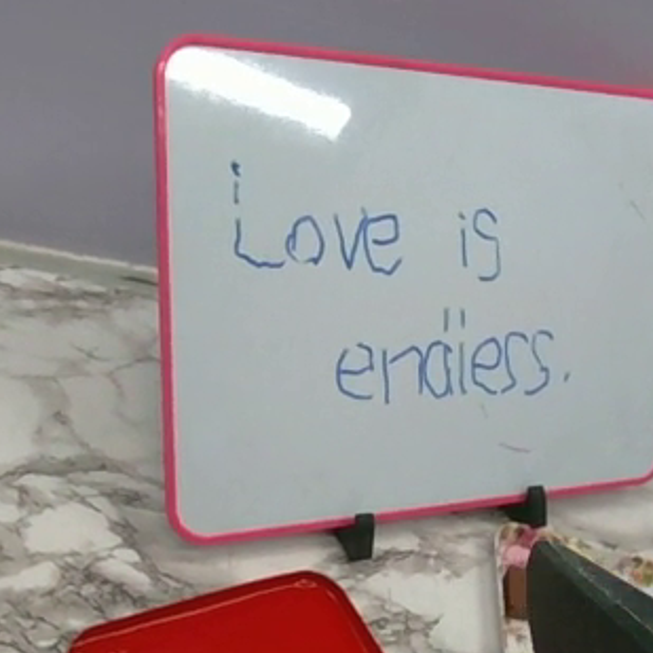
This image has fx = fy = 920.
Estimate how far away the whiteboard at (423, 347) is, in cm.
60.6
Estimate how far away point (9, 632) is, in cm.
51.1
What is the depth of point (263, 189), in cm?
55.1
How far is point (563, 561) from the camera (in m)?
0.13
